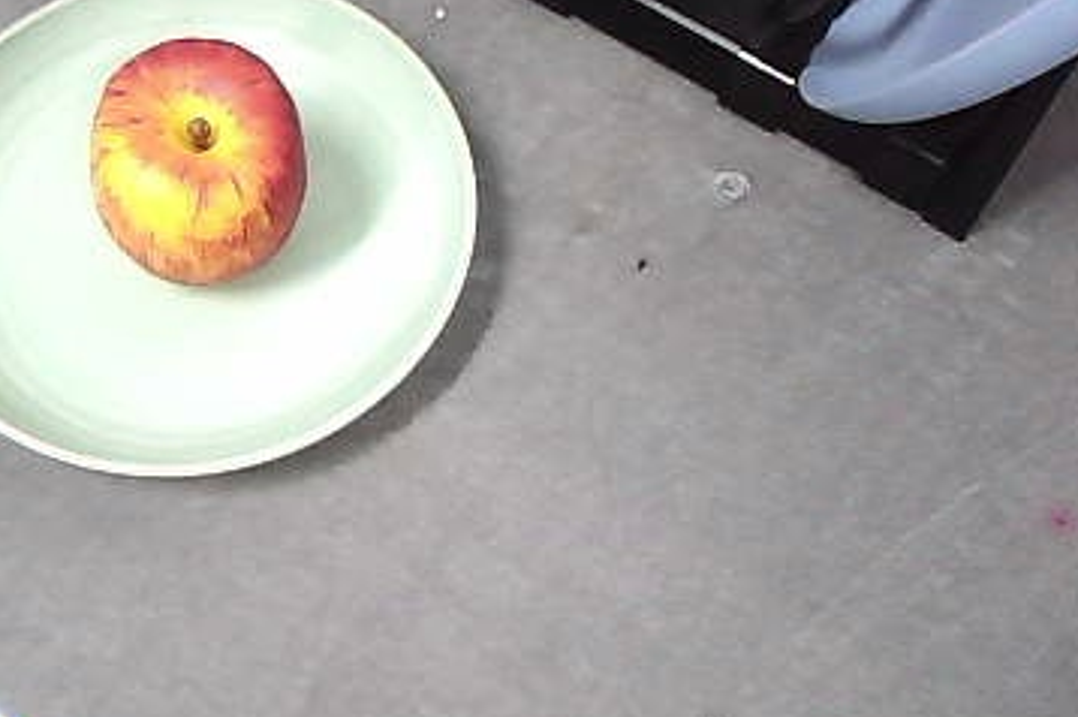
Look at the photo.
Compared to 10 centimetres, is the apple wider? Answer yes or no.
no

I need the actual distance from the plate at x=359, y=299 to the apple at x=197, y=161, not the on-screen one. Spell it out.
eight centimetres

